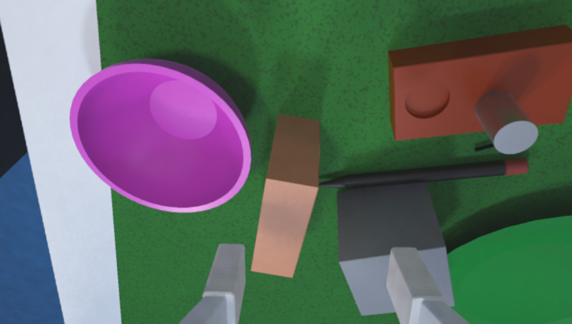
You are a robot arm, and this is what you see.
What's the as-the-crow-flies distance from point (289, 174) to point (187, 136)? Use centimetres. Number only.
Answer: 9.1
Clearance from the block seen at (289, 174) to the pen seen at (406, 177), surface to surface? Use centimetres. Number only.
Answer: 0.6
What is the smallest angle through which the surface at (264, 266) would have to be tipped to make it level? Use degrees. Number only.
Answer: 0
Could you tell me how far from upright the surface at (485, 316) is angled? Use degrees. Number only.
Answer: 90
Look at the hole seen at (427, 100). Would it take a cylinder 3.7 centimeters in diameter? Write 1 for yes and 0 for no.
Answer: 0
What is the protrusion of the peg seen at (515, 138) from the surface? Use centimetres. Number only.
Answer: 3.0
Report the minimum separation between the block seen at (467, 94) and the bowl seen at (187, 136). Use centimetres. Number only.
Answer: 8.0
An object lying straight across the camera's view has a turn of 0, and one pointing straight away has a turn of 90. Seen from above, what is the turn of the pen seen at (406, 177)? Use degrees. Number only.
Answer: 11
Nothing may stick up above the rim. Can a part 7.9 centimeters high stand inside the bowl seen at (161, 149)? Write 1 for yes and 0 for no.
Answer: 0
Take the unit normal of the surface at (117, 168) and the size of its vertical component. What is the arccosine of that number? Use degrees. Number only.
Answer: 72
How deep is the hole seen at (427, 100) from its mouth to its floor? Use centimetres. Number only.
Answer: 0.4
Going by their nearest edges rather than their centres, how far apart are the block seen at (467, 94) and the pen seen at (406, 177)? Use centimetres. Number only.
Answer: 3.7
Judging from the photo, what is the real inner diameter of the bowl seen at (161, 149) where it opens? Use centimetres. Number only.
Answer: 9.1
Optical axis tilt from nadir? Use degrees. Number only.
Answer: 39
